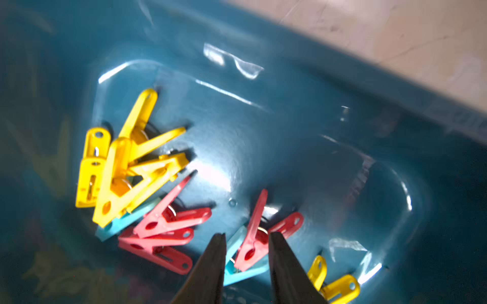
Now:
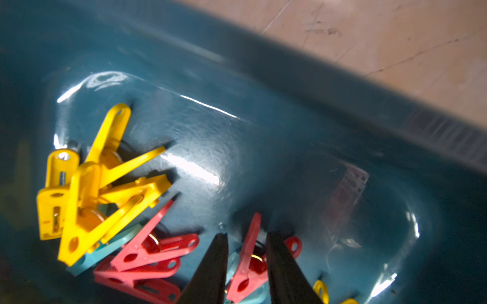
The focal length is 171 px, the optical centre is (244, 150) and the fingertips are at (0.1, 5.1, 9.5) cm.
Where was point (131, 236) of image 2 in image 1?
[152, 207]
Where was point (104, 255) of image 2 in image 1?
[127, 223]
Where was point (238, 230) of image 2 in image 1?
[246, 206]
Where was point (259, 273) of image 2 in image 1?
[264, 243]
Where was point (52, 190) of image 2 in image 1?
[92, 158]
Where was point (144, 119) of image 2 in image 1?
[168, 104]
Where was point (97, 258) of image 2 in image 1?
[122, 226]
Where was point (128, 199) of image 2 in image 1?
[152, 172]
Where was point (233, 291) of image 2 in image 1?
[241, 260]
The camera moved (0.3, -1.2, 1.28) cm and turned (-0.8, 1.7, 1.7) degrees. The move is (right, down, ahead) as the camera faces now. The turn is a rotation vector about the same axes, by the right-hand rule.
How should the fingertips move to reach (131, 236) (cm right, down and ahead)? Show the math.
In image 1: (152, 207)
Lens distortion: small
Without the rotation = (152, 207) rotated by (0.8, -1.7, -1.7) degrees = (148, 208)
Disparity in y = 208 - 236 = -28 px
Pixels from centre = 208 - 150 = 58 px
Depth = (focal length × move down - pixels from centre × move ahead) / disparity = (171 × (-1.2) - 58 × 1.28) / (-28) = (-205.2 - 74.24) / (-28) = -279.44 / (-28) = 10.0 cm
Right of the camera ≈ -6.6 cm
Down from the camera ≈ 4.7 cm
Offset = (right, down, depth) - fingertips = (-6.6, 4.7, 10.0) - (0.1, 5.1, 9.5) = (-6.7, -0.4, 0.5) cm
Between the fingers? no
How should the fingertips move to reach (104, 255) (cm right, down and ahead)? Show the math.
In image 1: (127, 223)
Lens distortion: small
Without the rotation = (127, 223) rotated by (0.8, -1.7, -1.7) degrees = (122, 225)
Disparity in y = 225 - 255 = -30 px
Pixels from centre = 225 - 150 = 75 px
Depth = (focal length × move down - pixels from centre × move ahead) / disparity = (171 × (-1.2) - 75 × 1.28) / (-30) = (-205.2 - 96) / (-30) = -301.2 / (-30) = 10.0 cm
Right of the camera ≈ -8.2 cm
Down from the camera ≈ 5.8 cm
Offset = (right, down, depth) - fingertips = (-8.2, 5.8, 10.0) - (0.1, 5.1, 9.5) = (-8.3, 0.7, 0.5) cm
Between the fingers? no
